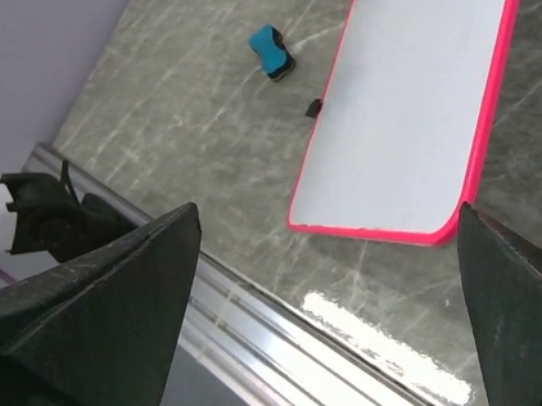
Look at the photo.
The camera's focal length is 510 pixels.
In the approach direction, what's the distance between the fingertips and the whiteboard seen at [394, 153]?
12.4 centimetres
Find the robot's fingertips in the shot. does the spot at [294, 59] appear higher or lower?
higher
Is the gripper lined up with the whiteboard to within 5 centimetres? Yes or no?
no
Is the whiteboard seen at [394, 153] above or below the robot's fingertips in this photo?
above
